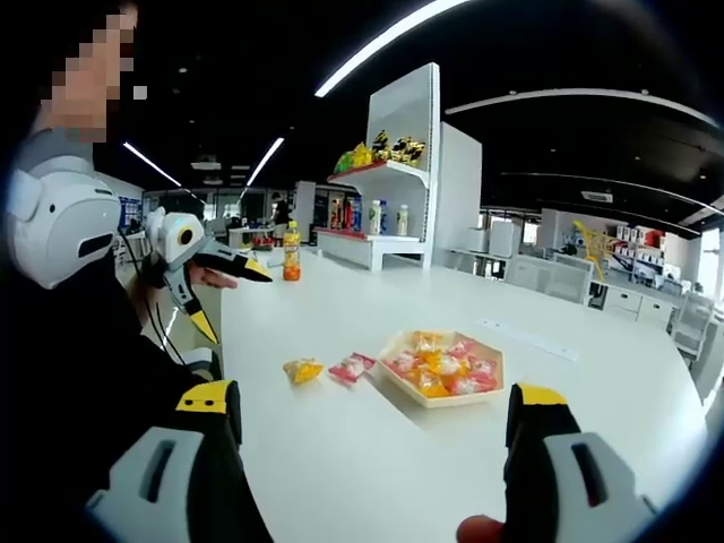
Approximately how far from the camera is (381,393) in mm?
304

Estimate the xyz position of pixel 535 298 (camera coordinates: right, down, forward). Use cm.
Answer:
(68.7, 10.8, 82.9)

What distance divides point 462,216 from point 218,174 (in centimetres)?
626.4

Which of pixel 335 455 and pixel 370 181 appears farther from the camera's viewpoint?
pixel 370 181

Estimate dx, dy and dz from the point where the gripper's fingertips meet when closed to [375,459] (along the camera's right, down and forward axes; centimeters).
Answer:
(-0.8, 13.8, 6.2)

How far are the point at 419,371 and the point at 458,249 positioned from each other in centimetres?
275.3

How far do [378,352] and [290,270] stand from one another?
21.26 inches

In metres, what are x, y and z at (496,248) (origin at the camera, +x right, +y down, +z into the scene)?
(1.365, -0.267, 2.372)

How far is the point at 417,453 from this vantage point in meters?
0.199

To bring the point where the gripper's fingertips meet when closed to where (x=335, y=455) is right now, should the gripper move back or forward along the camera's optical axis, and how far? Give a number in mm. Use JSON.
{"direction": "forward", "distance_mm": 64}

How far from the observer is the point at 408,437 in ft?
0.731

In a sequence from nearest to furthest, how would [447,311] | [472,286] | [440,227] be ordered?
[447,311] < [472,286] < [440,227]

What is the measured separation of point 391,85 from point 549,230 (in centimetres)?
644.5

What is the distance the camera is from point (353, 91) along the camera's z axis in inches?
99.35

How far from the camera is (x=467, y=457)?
7.27 inches

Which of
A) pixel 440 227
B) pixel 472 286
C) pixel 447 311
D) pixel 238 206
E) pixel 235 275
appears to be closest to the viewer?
pixel 235 275

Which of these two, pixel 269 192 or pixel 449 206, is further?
pixel 269 192

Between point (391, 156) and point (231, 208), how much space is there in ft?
20.348

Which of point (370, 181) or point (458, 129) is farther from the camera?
point (458, 129)

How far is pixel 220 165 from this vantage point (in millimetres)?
4954

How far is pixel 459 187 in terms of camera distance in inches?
119.33

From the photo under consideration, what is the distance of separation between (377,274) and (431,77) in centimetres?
124.5

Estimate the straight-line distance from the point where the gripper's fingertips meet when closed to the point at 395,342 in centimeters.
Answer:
27.8

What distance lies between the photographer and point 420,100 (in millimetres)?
1163

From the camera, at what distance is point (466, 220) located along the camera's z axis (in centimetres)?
321.5

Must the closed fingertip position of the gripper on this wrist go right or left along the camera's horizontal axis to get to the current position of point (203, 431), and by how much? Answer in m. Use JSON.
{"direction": "left", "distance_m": 0.068}

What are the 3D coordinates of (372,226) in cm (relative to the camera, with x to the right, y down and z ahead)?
(0.3, -23.2, 119.7)
